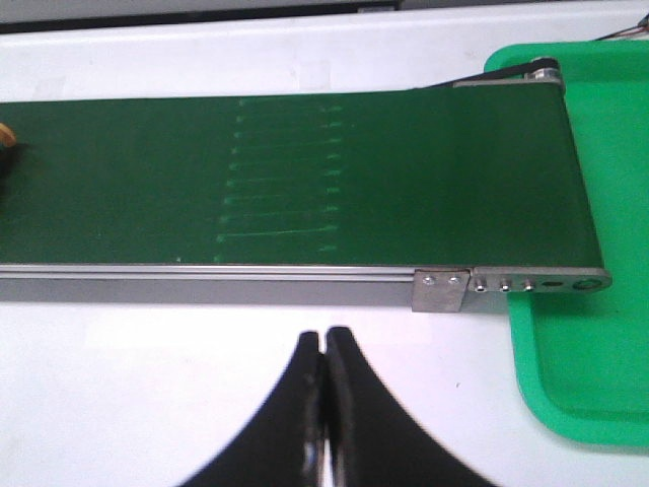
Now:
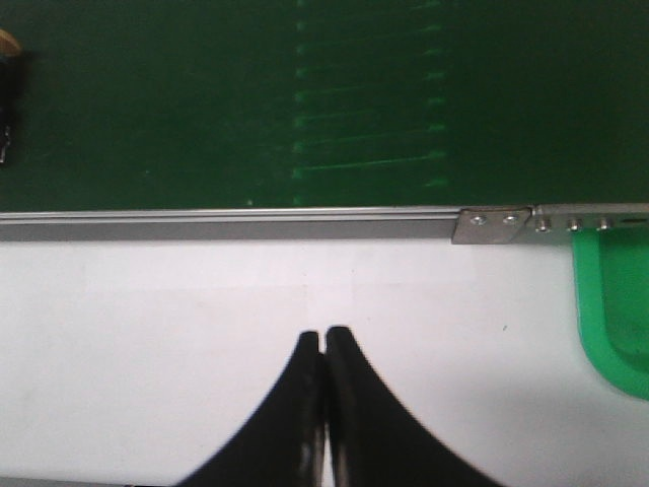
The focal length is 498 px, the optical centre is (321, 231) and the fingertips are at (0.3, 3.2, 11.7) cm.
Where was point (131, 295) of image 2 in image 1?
[125, 351]
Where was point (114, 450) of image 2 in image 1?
out of view
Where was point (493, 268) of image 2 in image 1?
[445, 332]
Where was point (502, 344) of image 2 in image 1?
[456, 399]
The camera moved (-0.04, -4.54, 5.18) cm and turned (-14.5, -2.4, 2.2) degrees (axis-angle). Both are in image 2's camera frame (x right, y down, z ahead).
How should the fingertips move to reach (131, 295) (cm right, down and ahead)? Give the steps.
Same point in image 1: (125, 351)
Lens distortion: small
With the camera's turn undone = (125, 351) rotated by (14.5, 2.4, -2.2) degrees = (156, 229)
Disparity in y = 229 − 295 = -66 px
Pixels from centre = 229 − 231 = -2 px
Depth = (focal length × move down − pixels from centre × move ahead) ÷ disparity = (498 × (-4.54) − (-2) × 5.18) ÷ (-66) = (-2260.92 − (-10.36)) ÷ (-66) = -2250.56 ÷ (-66) = 34.1 cm
Right of the camera = (x − centre x) × depth ÷ focal length = (131 − 321) × 34.1 ÷ 498 = -13.0 cm
Down from the camera = (y − centre y) × depth ÷ focal length = (295 − 231) × 34.1 ÷ 498 = 4.4 cm
From the fingertips = (right, down, depth) − fingertips = (-13.0, 4.4, 34.1) − (0.3, 3.2, 11.7) = (-13.3, 1.2, 22.4) cm
Between the fingers? no
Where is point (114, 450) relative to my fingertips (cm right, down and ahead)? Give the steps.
Same point in image 1: out of view, so can't triangulate
Estimated depth ≈ 31.3 cm
Right of the camera ≈ -12.9 cm
Down from the camera ≈ 13.6 cm
From the fingertips = (right, down, depth) − fingertips = (-12.9, 13.6, 31.3) − (0.3, 3.2, 11.7) = (-13.2, 10.4, 19.6) cm
Between the fingers? no
